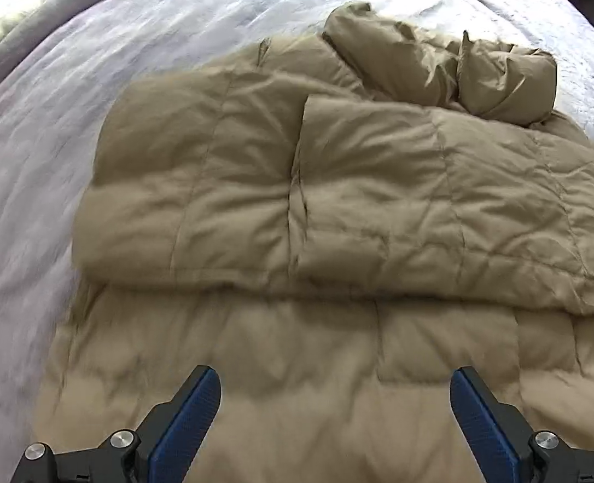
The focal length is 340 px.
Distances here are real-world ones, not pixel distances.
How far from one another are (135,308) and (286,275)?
0.300 feet

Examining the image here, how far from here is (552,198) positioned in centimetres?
18.6

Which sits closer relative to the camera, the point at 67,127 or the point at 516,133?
the point at 516,133

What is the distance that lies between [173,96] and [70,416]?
0.699 ft

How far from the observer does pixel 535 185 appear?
0.621 ft

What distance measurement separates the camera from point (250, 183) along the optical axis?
0.199 metres

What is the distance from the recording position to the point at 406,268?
171 millimetres

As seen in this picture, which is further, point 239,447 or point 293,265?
point 293,265

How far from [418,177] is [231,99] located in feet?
0.436

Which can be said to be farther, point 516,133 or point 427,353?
point 516,133

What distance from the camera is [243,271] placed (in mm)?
180

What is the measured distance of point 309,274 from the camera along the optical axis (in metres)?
0.176

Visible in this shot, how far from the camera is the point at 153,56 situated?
326 mm

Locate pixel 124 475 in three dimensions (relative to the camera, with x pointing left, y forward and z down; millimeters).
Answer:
(40, 54, 49)

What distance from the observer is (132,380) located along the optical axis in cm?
15.7

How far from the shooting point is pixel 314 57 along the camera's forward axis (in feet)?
0.796

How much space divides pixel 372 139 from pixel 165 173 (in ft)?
0.432

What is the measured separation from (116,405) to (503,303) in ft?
0.744

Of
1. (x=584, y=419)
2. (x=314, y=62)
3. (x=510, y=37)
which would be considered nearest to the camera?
(x=584, y=419)

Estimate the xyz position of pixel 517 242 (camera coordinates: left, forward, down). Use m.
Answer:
(-0.131, 0.172, -0.003)

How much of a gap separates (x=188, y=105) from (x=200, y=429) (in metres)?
0.198

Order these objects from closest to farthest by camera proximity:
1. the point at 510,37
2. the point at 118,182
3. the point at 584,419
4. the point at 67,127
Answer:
the point at 584,419
the point at 118,182
the point at 67,127
the point at 510,37

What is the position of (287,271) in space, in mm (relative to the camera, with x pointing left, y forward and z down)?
(5, 182, 16)
